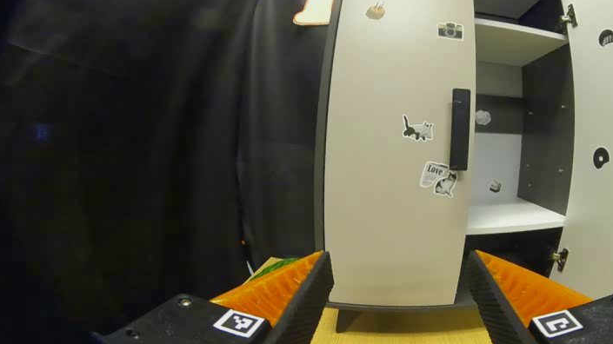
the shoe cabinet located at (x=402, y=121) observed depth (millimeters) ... 420
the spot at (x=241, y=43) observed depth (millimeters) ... 896
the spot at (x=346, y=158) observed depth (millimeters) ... 458
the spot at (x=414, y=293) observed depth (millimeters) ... 474
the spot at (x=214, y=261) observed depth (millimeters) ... 870
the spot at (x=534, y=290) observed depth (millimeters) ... 78
